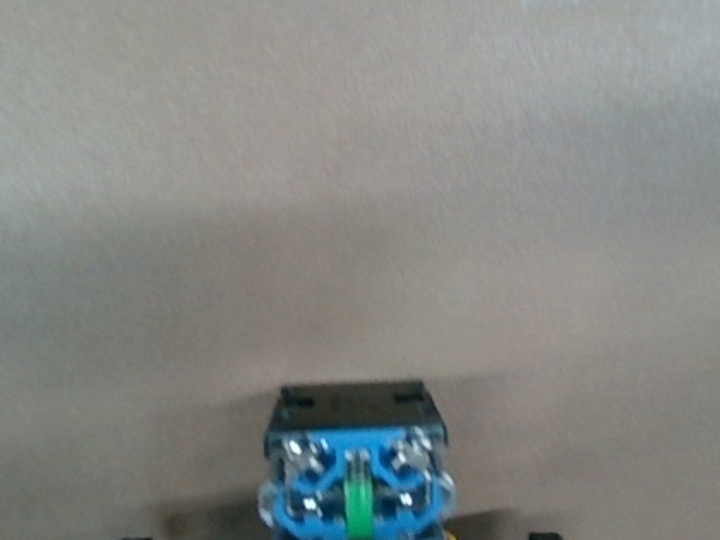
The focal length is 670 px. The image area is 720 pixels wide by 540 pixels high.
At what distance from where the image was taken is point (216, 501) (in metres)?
0.152

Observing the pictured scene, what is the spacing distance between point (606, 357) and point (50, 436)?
12.6cm

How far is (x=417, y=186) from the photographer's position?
0.142 meters

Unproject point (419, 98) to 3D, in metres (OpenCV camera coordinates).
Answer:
(0.012, -0.035, 0.139)

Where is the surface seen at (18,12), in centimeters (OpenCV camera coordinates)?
(-6.6, -5.0, 13.3)

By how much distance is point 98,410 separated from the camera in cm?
14.6

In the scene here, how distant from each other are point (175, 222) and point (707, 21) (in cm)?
11.9

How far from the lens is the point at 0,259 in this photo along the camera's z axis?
5.53 inches

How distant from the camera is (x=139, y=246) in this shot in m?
0.141

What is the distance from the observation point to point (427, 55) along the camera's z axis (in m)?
0.138

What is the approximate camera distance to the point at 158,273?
0.142 metres

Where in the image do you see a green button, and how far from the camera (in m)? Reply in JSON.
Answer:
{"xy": [355, 525], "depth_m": 0.125}

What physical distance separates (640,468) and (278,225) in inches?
4.04

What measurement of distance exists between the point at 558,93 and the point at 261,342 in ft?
0.271

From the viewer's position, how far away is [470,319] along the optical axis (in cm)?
14.7
